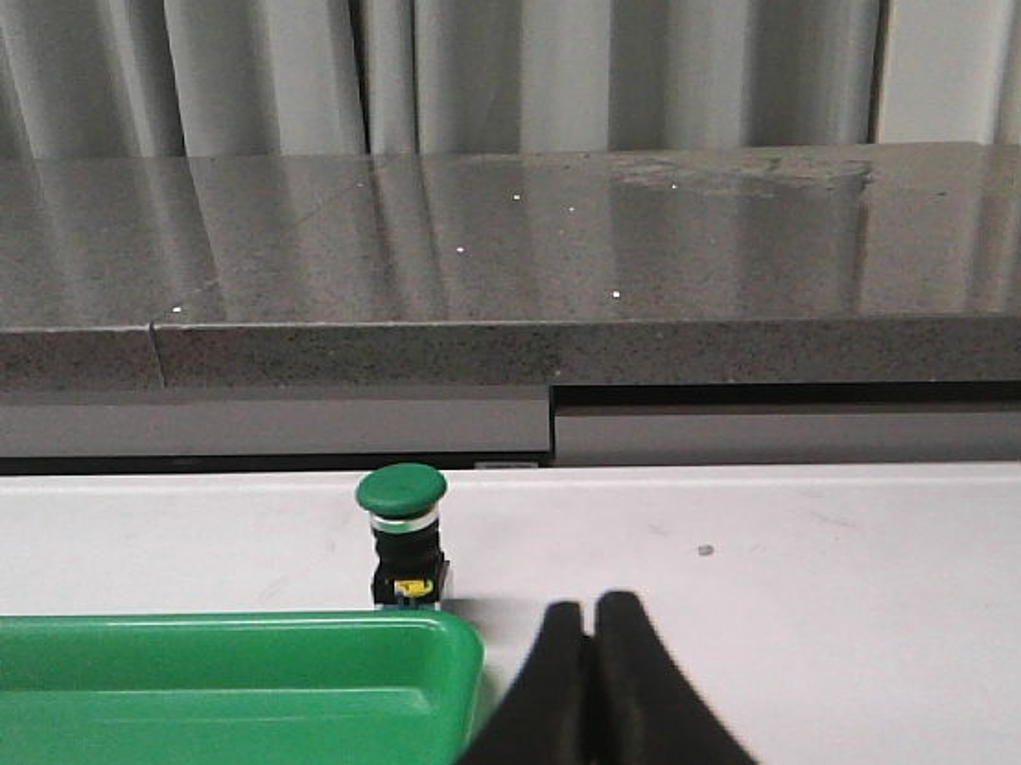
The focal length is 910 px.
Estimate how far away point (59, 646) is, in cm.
38.9
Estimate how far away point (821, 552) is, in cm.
47.6
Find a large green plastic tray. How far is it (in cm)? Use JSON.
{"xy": [234, 747], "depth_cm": 36.0}
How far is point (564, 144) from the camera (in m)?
1.14
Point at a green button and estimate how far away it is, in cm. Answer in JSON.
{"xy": [402, 489], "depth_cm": 38.6}
